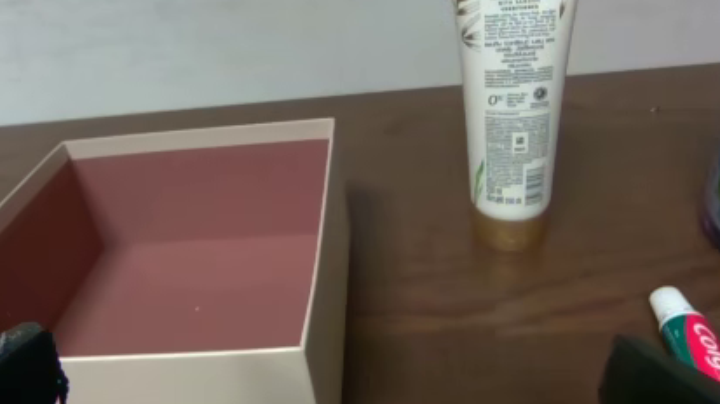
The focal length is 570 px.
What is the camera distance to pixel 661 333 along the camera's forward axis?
30.5 centimetres

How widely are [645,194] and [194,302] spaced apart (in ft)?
1.06

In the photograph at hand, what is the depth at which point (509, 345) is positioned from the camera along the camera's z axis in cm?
31.4

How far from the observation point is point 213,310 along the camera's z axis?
0.35m

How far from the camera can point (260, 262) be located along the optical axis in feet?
1.28

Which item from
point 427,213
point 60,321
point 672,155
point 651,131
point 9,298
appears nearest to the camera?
point 9,298

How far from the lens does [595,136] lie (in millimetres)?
493

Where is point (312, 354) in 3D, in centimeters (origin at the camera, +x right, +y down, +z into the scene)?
(-1.8, 5.8, 21.7)

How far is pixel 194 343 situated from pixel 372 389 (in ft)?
0.36

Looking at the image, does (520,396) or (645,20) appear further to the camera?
(645,20)

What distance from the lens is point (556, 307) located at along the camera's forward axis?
0.33 m

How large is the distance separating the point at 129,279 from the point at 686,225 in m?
0.38

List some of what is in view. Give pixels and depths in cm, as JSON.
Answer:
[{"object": "toothpaste", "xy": [703, 347], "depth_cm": 27.9}, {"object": "lotion tube", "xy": [515, 51], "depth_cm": 31.0}]

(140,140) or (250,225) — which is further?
(250,225)

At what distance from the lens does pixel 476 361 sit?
30.8 cm

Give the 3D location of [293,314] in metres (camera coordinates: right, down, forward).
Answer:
(-0.041, 0.068, 0.344)

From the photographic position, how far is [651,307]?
328 millimetres

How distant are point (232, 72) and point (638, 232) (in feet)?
1.39
